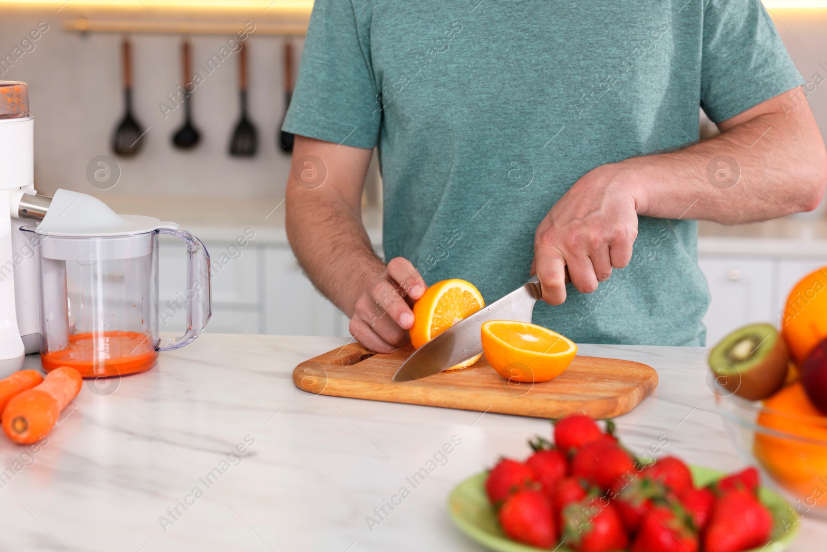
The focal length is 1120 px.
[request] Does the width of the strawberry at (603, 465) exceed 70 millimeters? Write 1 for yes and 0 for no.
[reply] 0
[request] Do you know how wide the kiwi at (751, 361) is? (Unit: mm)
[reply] 51 millimeters
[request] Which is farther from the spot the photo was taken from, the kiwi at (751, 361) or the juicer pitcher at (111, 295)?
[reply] the juicer pitcher
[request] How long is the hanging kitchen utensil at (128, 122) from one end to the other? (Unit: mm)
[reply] 273 millimeters
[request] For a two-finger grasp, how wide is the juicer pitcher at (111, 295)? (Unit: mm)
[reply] 168 millimeters
